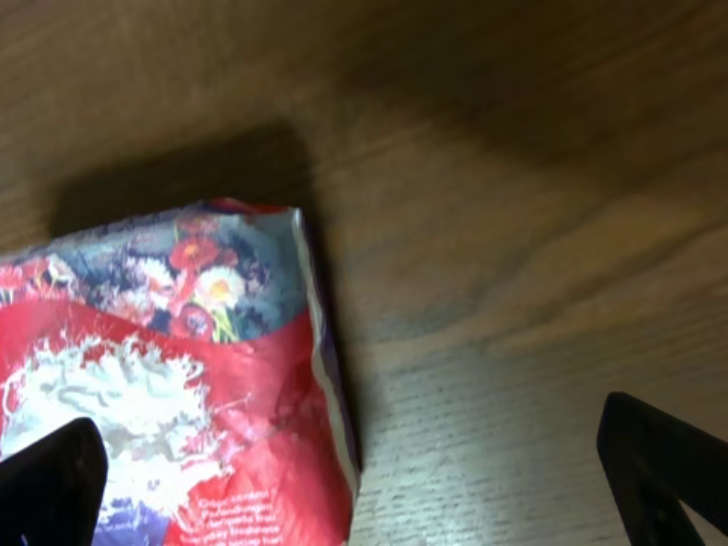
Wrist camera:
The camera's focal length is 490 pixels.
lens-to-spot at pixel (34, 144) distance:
210 millimeters
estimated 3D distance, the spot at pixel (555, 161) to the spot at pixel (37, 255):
178 millimeters
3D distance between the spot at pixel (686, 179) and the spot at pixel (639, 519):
125 millimeters
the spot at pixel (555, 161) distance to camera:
175 millimeters
